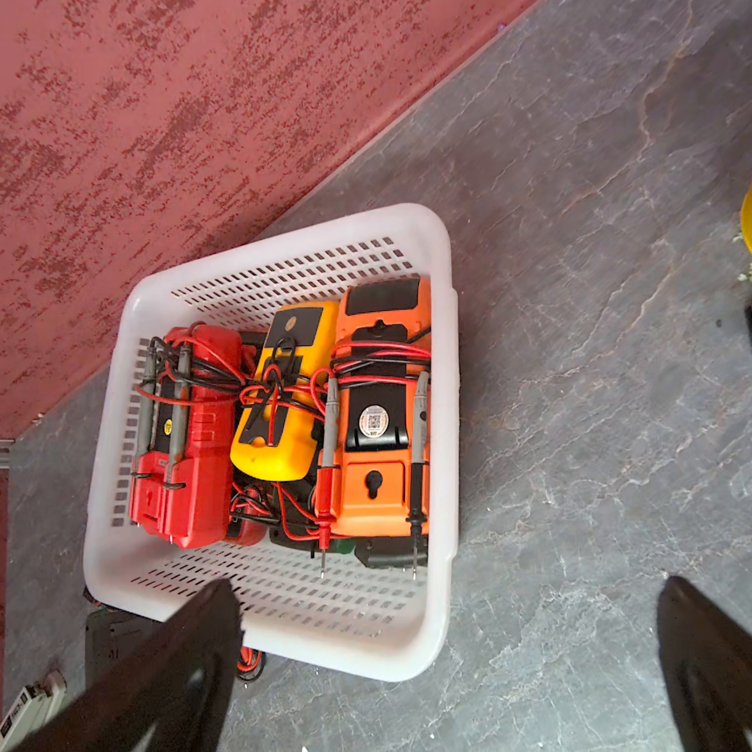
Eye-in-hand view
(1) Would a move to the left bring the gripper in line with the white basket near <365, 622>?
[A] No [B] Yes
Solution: [B] Yes
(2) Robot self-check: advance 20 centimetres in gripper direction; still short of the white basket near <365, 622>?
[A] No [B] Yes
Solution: [A] No
